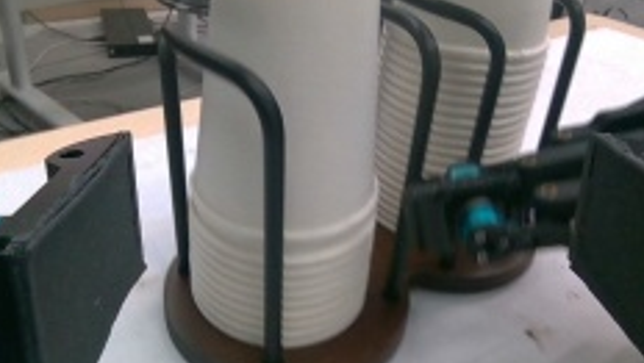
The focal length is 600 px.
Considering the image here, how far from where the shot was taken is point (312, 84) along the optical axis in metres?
0.190

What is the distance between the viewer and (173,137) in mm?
227

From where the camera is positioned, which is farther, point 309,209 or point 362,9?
point 309,209

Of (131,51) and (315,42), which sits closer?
(315,42)

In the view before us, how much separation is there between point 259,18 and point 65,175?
0.360ft

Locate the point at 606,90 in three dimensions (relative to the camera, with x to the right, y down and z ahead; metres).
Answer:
(0.247, -0.080, 0.529)

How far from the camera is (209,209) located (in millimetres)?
224

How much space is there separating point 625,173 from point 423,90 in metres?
0.128

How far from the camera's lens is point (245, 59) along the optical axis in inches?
7.38

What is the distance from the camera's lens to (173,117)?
22.2 centimetres

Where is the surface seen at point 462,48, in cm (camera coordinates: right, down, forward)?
(5.8, -5.6, 25.1)

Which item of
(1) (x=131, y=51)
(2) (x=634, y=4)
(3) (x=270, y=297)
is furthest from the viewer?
(2) (x=634, y=4)

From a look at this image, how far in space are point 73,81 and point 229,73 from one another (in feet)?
6.402

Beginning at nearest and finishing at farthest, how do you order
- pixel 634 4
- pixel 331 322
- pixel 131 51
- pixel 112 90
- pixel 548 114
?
pixel 331 322 → pixel 548 114 → pixel 112 90 → pixel 131 51 → pixel 634 4

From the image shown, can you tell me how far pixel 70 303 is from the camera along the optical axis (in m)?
0.076

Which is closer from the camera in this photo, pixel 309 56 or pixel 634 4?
pixel 309 56

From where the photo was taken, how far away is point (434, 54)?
21.3 cm

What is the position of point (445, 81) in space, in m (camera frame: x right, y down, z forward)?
(0.052, -0.043, 0.258)

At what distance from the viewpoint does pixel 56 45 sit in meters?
2.168

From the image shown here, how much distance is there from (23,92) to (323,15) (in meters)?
1.720

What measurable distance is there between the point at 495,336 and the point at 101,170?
223 millimetres

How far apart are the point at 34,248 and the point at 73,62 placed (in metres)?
2.216

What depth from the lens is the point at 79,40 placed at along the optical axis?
2.237 m
